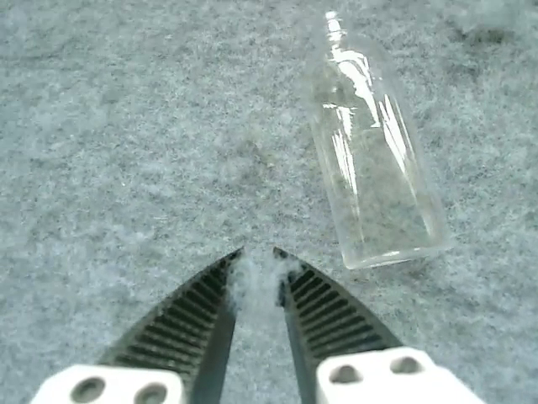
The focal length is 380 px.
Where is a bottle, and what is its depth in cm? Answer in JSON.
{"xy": [383, 199], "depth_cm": 17.7}
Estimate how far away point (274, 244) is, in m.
0.18
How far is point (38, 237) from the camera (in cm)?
18.7
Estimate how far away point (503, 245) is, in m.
0.17
